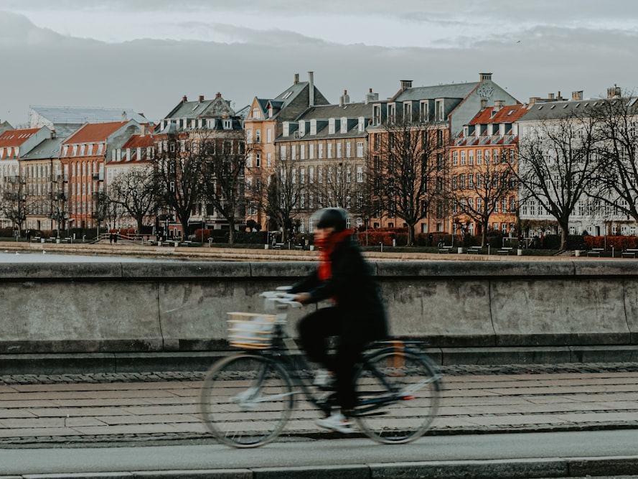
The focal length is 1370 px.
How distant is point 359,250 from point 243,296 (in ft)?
14.7

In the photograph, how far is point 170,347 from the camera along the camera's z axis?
42.5 ft

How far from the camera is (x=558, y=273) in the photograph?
13997 millimetres

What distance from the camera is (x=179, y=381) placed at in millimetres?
12232

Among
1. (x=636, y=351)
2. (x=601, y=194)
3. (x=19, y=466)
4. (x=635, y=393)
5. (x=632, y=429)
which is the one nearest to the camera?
(x=19, y=466)

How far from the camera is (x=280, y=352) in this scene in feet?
29.7

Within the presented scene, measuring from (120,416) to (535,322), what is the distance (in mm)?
5259

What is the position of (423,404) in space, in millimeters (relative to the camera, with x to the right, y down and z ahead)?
(706, 1121, 9287)

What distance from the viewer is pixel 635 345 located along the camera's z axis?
14.0m

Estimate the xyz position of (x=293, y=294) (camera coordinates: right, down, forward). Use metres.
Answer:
(-0.17, 0.36, 9.06)

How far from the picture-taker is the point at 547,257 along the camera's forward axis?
7792 cm

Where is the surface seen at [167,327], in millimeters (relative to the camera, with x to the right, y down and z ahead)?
(-1446, 843, 13043)

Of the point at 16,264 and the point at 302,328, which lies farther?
the point at 16,264

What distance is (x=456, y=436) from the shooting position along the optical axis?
31.3 feet

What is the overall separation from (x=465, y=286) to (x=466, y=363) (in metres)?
0.83

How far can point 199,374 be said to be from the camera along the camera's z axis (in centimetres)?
1266

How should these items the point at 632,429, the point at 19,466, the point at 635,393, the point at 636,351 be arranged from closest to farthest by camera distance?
the point at 19,466 → the point at 632,429 → the point at 635,393 → the point at 636,351

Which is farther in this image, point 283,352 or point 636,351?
point 636,351

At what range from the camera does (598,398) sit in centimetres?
1128

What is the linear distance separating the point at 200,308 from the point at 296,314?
95cm

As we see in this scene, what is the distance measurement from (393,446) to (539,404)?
7.26 ft

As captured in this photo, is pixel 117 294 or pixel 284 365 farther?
pixel 117 294

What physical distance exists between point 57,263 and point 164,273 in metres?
1.03
